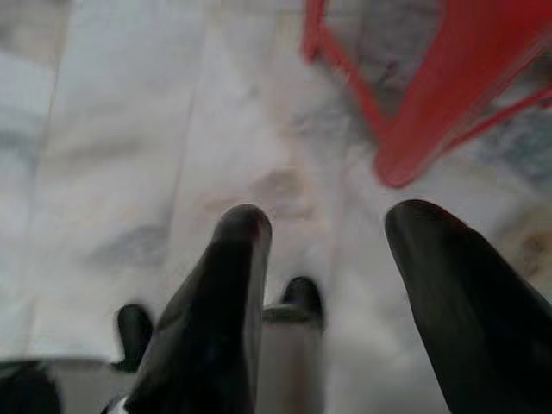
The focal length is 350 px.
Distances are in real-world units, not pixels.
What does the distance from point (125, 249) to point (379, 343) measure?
49.9 cm

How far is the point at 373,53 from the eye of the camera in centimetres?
62.6

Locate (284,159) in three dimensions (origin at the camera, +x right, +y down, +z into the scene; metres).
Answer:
(0.017, -0.083, 0.641)

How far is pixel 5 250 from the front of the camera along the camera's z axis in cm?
71.8

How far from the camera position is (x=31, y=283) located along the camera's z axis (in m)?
0.70

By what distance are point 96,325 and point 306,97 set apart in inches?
23.33

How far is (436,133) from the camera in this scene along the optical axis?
374 mm

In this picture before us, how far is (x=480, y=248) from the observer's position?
7.0 cm

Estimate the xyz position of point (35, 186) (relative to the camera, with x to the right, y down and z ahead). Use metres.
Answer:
(-0.497, -0.039, 0.718)

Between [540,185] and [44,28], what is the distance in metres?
1.05

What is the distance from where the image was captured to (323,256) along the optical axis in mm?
619

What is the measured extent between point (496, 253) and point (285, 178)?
0.57m

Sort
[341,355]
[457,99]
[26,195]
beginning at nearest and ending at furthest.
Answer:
1. [457,99]
2. [341,355]
3. [26,195]

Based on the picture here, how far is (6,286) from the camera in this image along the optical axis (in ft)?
2.33

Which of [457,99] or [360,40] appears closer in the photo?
[457,99]

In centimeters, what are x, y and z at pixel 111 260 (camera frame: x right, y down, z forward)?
(-31.8, 10.7, 67.5)

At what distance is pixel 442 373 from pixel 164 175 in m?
0.66

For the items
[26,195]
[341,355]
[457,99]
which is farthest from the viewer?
[26,195]

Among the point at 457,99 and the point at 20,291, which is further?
the point at 20,291

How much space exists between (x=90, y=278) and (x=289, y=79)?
544 mm

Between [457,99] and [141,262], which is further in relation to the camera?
[141,262]

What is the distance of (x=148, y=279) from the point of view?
660 millimetres

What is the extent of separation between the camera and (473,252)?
0.07 meters
